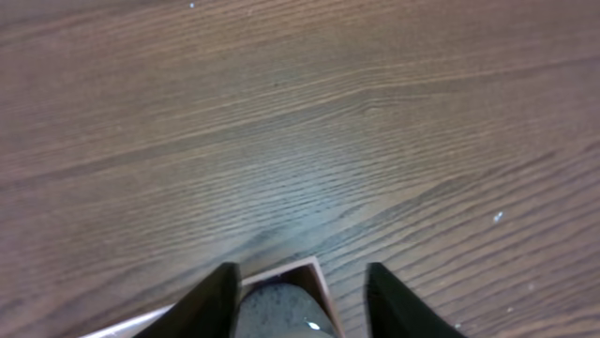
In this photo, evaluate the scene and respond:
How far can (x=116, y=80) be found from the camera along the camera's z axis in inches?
11.03

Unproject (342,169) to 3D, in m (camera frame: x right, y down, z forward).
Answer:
(0.039, 0.001, 0.261)

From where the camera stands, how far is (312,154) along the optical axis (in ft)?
0.86

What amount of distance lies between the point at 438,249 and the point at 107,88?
0.32 m

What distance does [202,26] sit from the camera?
305mm

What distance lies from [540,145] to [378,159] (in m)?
0.16

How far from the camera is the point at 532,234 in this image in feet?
0.83

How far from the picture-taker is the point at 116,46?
29.3cm

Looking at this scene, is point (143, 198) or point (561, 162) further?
point (561, 162)

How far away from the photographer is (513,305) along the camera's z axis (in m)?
0.23

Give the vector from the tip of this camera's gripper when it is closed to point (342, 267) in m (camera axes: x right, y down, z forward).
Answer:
(0.035, 0.042, 0.140)

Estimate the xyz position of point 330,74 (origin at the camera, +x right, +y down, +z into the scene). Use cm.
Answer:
(3.2, -8.9, 29.1)

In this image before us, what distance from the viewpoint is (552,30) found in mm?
327

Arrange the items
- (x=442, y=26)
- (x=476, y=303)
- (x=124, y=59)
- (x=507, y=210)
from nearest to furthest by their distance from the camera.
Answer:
1. (x=476, y=303)
2. (x=507, y=210)
3. (x=124, y=59)
4. (x=442, y=26)

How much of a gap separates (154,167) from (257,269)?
120 millimetres

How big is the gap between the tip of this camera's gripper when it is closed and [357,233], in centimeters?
15.8

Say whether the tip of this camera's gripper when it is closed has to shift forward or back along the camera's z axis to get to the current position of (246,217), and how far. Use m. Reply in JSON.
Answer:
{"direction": "forward", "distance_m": 0.148}

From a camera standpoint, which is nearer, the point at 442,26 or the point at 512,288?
the point at 512,288

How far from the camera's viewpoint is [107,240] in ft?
0.76

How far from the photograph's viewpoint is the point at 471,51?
311 millimetres

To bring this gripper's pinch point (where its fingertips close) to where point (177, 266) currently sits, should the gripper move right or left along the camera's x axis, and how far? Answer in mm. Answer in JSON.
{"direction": "left", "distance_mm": 90}

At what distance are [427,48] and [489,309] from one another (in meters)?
0.24

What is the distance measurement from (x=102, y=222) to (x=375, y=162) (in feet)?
0.74

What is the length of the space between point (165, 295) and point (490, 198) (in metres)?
0.27

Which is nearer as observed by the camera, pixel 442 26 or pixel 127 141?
pixel 127 141

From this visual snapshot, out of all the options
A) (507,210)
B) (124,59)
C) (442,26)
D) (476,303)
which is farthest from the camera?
(442,26)

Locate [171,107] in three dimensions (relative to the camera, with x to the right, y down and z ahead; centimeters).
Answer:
(-11.3, -5.4, 27.1)
